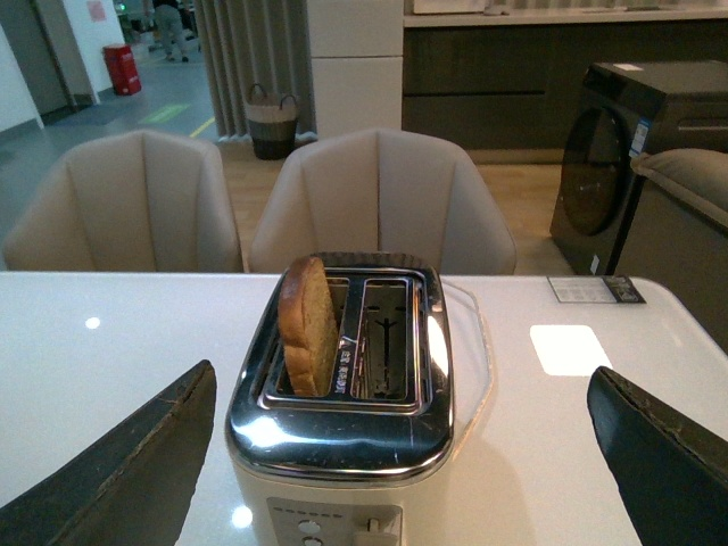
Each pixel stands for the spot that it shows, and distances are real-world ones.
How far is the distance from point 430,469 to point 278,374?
125 millimetres

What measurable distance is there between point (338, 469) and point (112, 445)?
210 mm

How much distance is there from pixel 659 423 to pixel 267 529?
288mm

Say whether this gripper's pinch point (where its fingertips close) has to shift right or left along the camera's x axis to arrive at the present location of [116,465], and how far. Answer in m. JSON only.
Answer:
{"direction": "left", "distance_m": 0.045}

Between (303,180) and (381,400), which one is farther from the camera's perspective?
(303,180)

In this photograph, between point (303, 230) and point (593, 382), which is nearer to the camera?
point (593, 382)

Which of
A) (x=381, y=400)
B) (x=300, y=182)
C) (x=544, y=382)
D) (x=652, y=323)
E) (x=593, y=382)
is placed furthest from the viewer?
(x=300, y=182)

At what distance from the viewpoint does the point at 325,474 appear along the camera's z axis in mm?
262

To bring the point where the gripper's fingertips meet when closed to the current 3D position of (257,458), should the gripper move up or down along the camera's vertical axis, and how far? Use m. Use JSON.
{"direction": "down", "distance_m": 0.086}

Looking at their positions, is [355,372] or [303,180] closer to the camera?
[355,372]

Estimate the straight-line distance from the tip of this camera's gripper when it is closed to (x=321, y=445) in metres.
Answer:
0.19

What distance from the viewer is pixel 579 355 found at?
1.976ft

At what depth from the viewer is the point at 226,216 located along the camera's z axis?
2.898 feet

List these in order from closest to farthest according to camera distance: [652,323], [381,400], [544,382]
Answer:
[381,400]
[544,382]
[652,323]

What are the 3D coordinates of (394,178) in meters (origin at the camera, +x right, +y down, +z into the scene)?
(0.061, -0.202, 0.916)

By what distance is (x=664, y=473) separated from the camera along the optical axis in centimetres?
7.8

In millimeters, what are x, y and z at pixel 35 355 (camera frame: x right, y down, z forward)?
(-456, 108, 622)

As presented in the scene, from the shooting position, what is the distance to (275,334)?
360mm

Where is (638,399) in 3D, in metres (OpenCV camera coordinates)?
(0.052, 0.023, 0.086)

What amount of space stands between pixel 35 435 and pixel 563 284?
752mm

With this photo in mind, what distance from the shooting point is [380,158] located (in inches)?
36.20

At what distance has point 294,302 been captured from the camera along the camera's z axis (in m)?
0.32

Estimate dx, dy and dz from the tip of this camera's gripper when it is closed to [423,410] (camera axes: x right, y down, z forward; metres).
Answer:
(0.031, 0.063, 0.193)

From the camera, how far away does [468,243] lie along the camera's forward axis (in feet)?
2.87

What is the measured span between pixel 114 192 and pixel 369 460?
915 mm

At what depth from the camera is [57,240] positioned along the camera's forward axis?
3.033 ft

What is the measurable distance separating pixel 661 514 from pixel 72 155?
44.15 inches
